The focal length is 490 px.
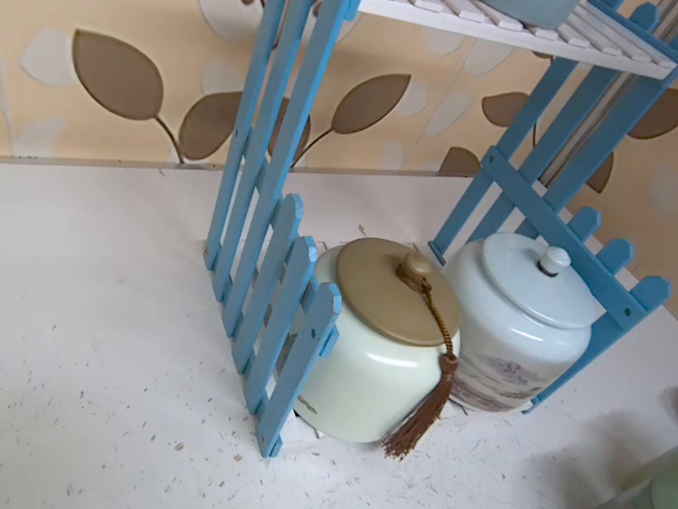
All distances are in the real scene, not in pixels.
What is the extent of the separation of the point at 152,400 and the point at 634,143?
0.855 metres

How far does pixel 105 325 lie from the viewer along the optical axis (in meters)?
0.381

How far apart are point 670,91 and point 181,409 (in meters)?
0.854

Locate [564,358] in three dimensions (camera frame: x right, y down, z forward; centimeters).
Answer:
(16.9, 7.7, 41.8)

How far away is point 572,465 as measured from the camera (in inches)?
19.68

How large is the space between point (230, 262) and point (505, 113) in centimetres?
60.0

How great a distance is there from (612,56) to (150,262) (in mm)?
388

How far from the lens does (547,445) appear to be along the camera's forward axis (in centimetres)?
50.4

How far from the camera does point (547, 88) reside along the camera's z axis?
1.700 ft

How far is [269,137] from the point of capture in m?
0.364

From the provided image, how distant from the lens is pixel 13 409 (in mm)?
303

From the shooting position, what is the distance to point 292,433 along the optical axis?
1.229ft

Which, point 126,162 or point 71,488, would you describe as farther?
point 126,162

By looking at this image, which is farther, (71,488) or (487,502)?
(487,502)

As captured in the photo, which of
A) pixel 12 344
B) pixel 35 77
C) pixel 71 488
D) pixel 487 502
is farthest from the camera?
pixel 35 77

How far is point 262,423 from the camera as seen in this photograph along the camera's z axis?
36.2 centimetres

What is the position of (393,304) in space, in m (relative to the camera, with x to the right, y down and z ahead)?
(0.034, 0.033, 0.348)

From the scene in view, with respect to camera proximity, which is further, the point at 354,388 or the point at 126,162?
the point at 126,162

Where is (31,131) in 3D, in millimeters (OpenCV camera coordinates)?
(-330, -124, 487)

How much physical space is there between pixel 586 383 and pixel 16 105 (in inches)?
26.44

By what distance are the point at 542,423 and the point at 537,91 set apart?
301 mm

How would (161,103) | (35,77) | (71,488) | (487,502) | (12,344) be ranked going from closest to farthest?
(71,488) → (12,344) → (487,502) → (35,77) → (161,103)

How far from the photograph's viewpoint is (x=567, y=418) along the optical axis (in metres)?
0.544
